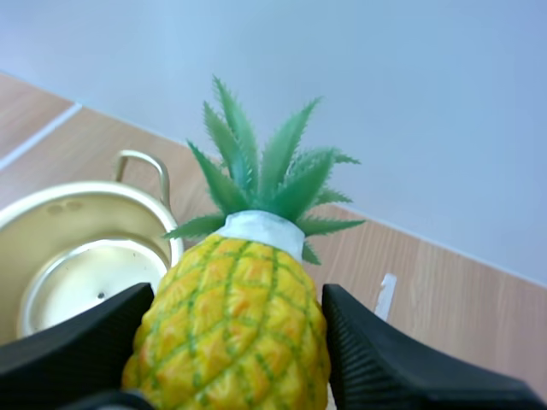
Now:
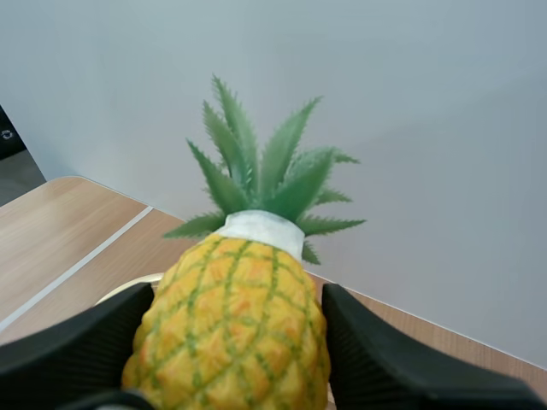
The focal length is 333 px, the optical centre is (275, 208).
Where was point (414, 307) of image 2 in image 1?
[399, 219]
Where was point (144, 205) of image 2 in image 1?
[71, 102]
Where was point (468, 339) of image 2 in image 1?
[457, 254]
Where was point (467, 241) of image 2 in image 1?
[479, 132]
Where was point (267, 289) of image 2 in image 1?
moved
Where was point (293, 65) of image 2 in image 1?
out of view
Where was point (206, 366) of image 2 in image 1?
moved
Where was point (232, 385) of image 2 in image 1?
moved
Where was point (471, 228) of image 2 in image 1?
[488, 113]
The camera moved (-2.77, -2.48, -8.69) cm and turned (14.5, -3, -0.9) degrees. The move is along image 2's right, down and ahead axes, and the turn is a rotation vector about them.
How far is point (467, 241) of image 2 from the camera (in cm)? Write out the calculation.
In image 1: (479, 132)
Lens distortion: small
Without the rotation = (479, 132) rotated by (-14.5, 3, 0.9) degrees = (499, 220)
Shift in x = 499 - 467 = 32 px
Pixels from centre = 499 - 275 = 224 px
Depth = (focal length * move right - pixels from centre * move ahead) / shift = (333 * (-2.77) - 224 * (-8.69)) / 32 = (-922.41 - (-1946.56)) / 32 = 1024.15 / 32 = 32.0 cm
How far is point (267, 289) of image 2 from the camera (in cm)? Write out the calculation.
In image 1: it moved, so can't triangulate
Estimated depth: about 8.8 cm
